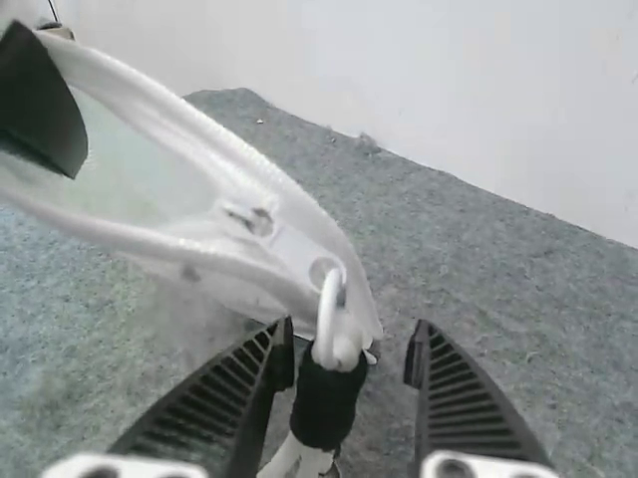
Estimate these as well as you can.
depth check: the point at x=482, y=134 beyond the point at x=23, y=257? -> yep
Taking depth into account, what's the distance between the point at x=446, y=112 and the point at x=446, y=137? Tell me briefly. -> Best guess: 2.6 cm.
Is the white wall @ x=449, y=81 out past 88 cm from the camera? -> nope
